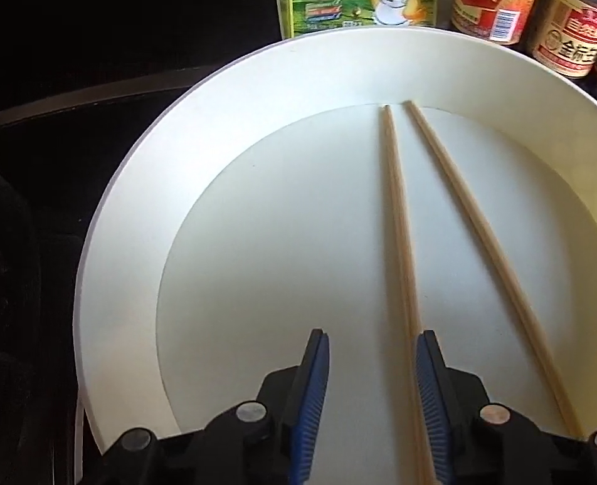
Which has the larger distance to the camera, pixel 560,458 or pixel 232,319?

Pixel 232,319

Pixel 426,150 or pixel 408,398, farther from camera?

Pixel 426,150

What's the z-distance of pixel 544,57 from the camera?

Approximately 24.6 centimeters

What's the camera's distance to pixel 459,76?

Approximately 20.4 centimeters

Find the distance between pixel 81,386 and the camera.

Approximately 12.5 centimeters

